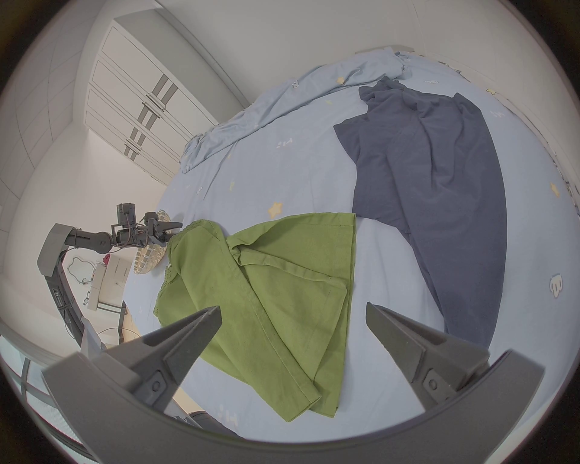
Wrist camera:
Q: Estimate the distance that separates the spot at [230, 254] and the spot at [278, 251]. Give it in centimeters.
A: 10.3 cm.
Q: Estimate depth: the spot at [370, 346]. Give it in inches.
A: 5.5 in.
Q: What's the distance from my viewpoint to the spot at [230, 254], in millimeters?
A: 285 mm.
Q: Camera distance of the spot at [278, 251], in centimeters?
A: 24.7 cm.
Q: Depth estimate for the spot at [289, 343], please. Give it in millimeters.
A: 172 mm.
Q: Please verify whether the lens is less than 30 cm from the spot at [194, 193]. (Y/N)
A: N.
